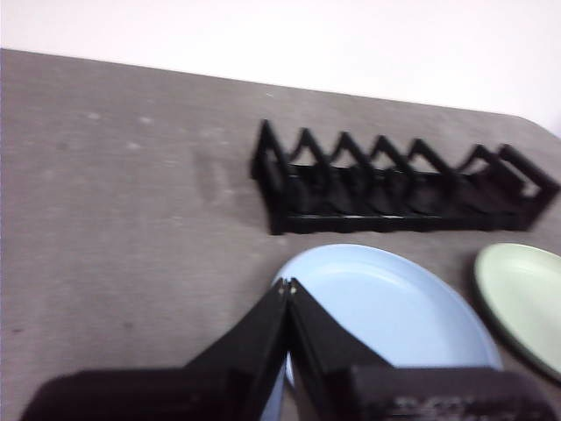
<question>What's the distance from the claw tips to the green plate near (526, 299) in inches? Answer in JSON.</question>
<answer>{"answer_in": 16.7}</answer>
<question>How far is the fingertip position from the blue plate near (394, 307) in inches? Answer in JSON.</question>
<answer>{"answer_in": 11.1}</answer>
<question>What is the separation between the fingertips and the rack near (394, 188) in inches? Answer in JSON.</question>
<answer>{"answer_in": 15.8}</answer>
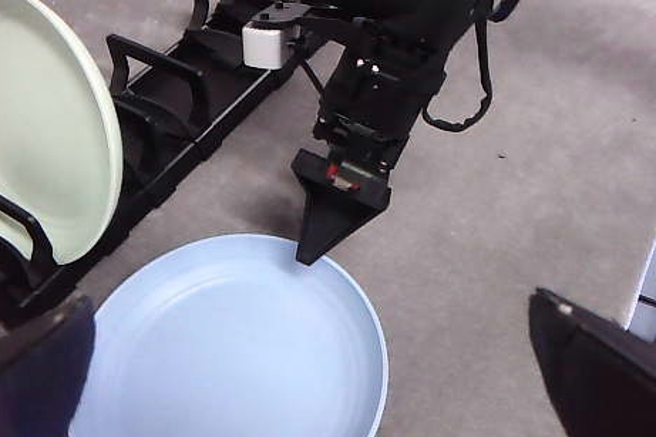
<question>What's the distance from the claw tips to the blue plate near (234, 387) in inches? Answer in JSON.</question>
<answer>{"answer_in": 12.4}</answer>
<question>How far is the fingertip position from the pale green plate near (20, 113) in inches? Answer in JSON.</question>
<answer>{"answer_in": 16.0}</answer>
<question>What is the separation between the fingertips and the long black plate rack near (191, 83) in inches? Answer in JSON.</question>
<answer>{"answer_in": 16.5}</answer>
